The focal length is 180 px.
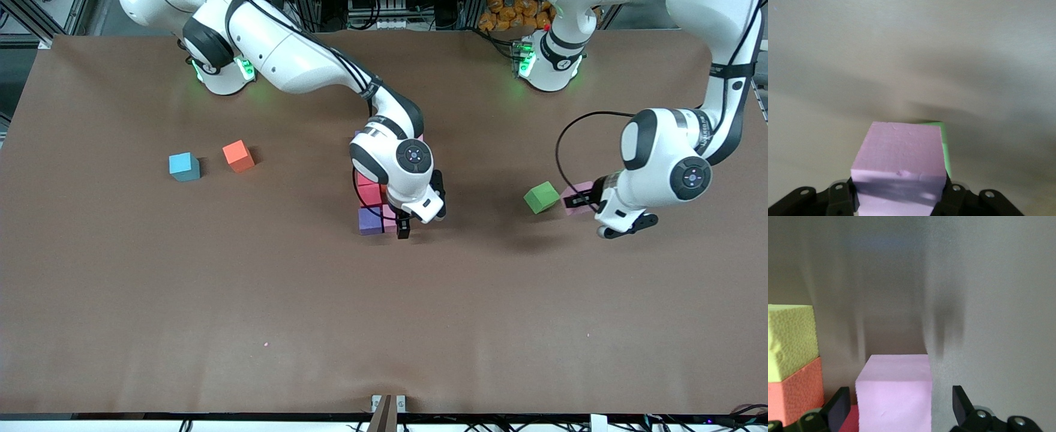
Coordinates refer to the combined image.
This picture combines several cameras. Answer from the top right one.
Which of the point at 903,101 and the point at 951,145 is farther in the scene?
the point at 951,145

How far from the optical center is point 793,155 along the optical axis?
0.333 m

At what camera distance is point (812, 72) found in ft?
0.850

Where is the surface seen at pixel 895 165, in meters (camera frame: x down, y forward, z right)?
(0.037, 0.114, -0.011)

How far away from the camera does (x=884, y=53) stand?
24.1cm

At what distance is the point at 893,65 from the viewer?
0.808ft

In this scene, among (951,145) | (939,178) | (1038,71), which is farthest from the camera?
(951,145)

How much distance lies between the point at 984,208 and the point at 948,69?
0.182m

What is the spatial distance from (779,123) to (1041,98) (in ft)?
1.402

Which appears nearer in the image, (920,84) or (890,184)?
(890,184)

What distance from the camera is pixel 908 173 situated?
11.0cm

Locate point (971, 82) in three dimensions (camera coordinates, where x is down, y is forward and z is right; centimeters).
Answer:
(-4.0, 24.8, 8.2)

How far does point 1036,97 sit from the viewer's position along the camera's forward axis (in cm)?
25.1

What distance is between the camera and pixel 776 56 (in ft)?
0.828

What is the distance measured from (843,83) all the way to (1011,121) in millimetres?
266

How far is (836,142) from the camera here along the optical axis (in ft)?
1.023

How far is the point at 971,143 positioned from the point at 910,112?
0.378 ft
